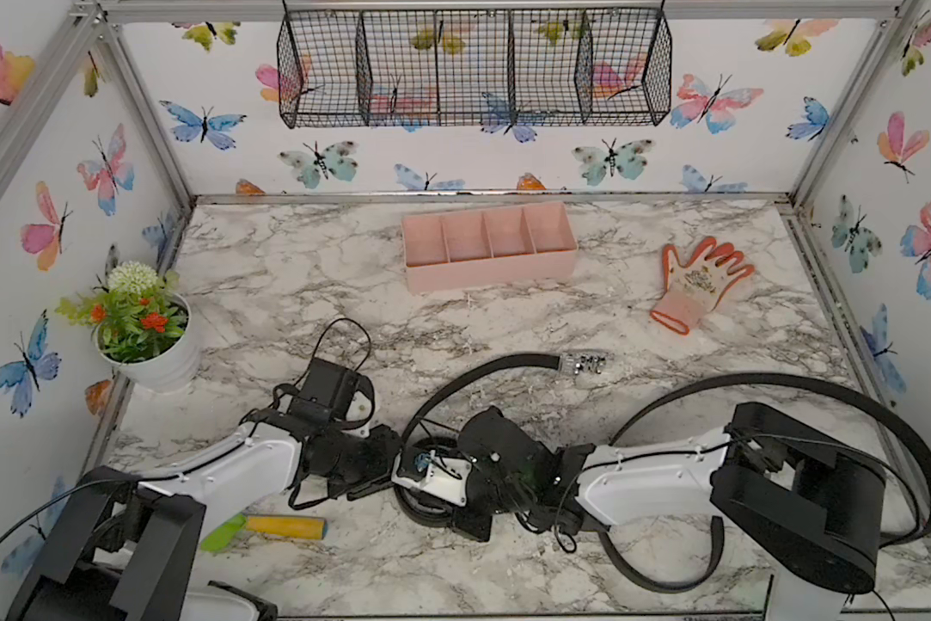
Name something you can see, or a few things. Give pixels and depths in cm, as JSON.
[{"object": "pink divided storage box", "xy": [498, 243], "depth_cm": 116.5}, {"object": "red and white work glove", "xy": [692, 288], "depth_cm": 108.9}, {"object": "white flower pot with plant", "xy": [139, 316], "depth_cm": 87.0}]
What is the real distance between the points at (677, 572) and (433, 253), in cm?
62.2
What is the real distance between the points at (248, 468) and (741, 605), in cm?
62.6
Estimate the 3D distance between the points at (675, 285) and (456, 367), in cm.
39.7
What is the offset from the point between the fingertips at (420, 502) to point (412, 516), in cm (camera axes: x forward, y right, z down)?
-1.1, -1.0, 1.4
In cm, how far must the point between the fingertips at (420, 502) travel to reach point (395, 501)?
3.8
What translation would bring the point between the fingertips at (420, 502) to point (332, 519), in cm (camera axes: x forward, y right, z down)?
1.0, -11.8, 2.7
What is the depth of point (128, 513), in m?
0.482
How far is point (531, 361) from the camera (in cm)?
100.8
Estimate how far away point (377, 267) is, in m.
1.130
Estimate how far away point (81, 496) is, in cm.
45.5
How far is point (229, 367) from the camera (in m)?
1.007
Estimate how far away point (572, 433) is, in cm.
93.6
